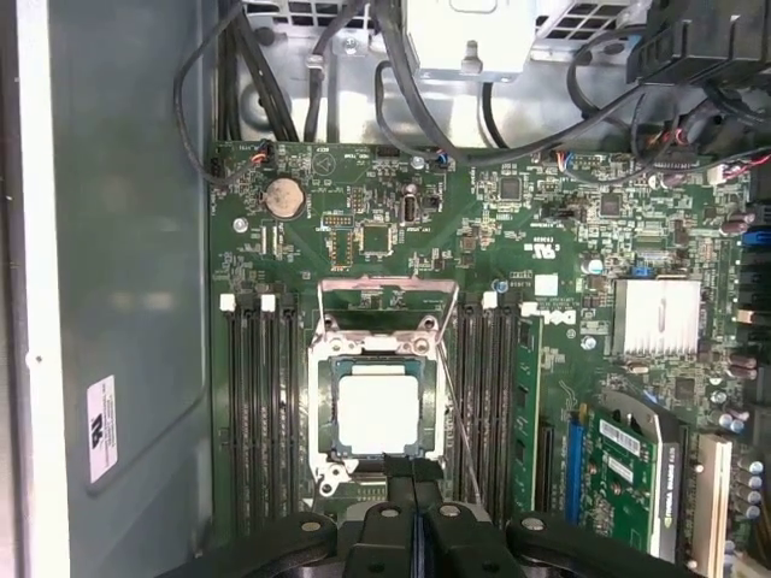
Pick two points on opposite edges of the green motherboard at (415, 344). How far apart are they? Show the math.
Physical size ~ 30.2 cm
Edges: (211, 342), (728, 349)
Size in pixels = sqrt((728 - 211)**2 + (349 - 342)**2) = 517 px
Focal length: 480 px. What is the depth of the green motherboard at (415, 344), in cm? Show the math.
Depth = focal length * physical size / size in pixels = 480 * 30.2 / 517 = 28.0 cm
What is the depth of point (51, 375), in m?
0.110
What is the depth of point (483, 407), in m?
0.273
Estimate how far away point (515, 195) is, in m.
0.268
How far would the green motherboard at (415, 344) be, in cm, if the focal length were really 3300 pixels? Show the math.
Depth = focal length * physical size / size in pixels = 3300 * 30.2 / 517 = 192.8 cm
